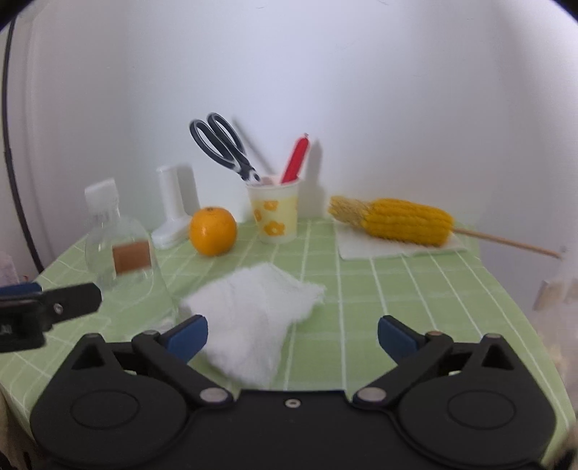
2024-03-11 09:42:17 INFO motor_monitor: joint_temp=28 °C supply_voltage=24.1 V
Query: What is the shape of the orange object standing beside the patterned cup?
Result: The orange object is round.
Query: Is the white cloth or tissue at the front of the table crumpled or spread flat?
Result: It is crumpled.
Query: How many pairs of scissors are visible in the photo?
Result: One pair.
Query: What distance separates the flowered paper cup at (276, 212) from the spot at (173, 213)? Reply in plain English.
Result: Between the flowered paper cup at (276, 212) and the spot at (173, 213), the distance is 18cm.
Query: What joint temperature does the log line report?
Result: 28 °C.
